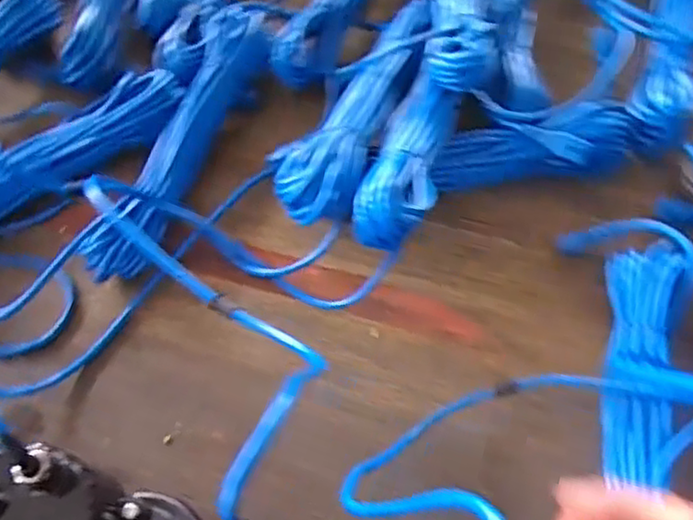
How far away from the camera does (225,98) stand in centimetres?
78.7

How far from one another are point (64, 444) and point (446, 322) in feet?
1.222

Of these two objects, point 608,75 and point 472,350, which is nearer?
point 472,350

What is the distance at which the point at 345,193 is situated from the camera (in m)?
0.632

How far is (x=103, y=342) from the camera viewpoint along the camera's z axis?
0.667m

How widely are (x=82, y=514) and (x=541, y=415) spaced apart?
0.403 metres

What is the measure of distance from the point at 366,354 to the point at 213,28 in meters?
0.440

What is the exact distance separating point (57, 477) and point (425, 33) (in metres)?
0.598

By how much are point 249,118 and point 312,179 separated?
0.242 m

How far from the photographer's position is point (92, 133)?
753 millimetres

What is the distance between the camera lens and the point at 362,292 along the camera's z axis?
657 millimetres

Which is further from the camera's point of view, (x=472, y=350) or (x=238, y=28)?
(x=238, y=28)

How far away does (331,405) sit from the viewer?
0.613 meters

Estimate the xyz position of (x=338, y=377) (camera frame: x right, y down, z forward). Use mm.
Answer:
(-8, 108, 625)

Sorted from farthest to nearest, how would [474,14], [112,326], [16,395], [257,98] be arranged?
[257,98] > [474,14] > [112,326] > [16,395]

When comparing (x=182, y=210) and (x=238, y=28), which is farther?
(x=238, y=28)

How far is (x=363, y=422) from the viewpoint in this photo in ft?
2.007

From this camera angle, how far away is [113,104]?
762mm

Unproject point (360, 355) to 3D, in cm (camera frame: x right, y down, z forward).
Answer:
(1.2, 8.9, 63.9)

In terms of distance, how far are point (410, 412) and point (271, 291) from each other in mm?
188

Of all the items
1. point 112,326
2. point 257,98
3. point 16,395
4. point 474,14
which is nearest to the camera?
point 16,395

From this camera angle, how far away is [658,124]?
713 mm

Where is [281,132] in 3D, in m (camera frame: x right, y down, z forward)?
(-0.083, -0.159, 0.866)
